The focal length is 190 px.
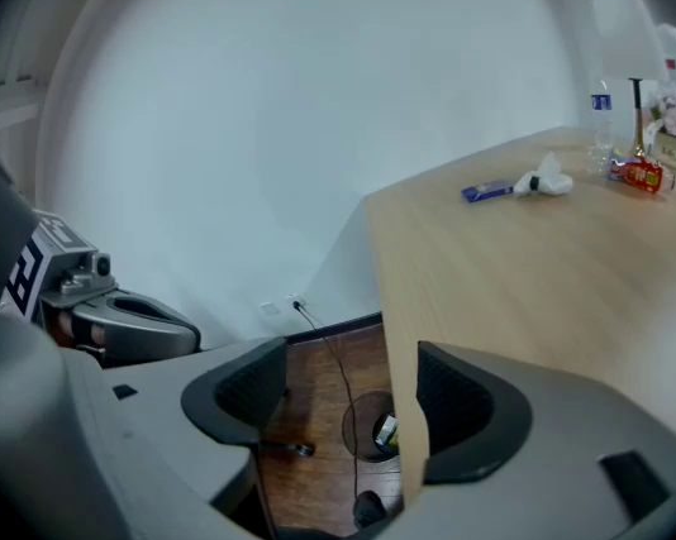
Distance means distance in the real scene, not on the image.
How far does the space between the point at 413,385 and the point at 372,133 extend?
2.259ft

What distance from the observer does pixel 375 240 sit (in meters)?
0.393

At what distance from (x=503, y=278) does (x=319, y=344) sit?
1163mm

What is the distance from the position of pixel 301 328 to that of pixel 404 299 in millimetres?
1054

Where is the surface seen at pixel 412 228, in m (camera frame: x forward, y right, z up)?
(0.366, 0.153, 0.085)

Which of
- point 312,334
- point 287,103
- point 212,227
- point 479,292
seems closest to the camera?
point 479,292

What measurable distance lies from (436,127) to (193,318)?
1.855m

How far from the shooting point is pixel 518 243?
0.203 meters

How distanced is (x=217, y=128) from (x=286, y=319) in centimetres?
103.5

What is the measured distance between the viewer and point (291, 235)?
2.644 feet

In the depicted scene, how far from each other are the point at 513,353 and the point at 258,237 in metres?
0.892

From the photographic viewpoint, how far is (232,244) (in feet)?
2.812

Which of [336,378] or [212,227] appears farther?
[336,378]

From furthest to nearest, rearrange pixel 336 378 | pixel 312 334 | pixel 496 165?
pixel 312 334 → pixel 336 378 → pixel 496 165

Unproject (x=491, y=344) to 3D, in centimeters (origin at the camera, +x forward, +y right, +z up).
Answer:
(14.8, 14.8, -7.7)

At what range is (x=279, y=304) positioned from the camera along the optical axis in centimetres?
107.3

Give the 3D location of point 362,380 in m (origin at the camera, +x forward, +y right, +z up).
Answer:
(0.905, 0.116, -0.563)

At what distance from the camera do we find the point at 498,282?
187 mm

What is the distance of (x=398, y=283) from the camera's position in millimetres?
273

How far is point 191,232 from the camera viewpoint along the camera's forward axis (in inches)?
32.74

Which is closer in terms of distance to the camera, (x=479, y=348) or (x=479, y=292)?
(x=479, y=348)

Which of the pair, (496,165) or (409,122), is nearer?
(496,165)

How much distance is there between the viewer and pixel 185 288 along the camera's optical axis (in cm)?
108.8
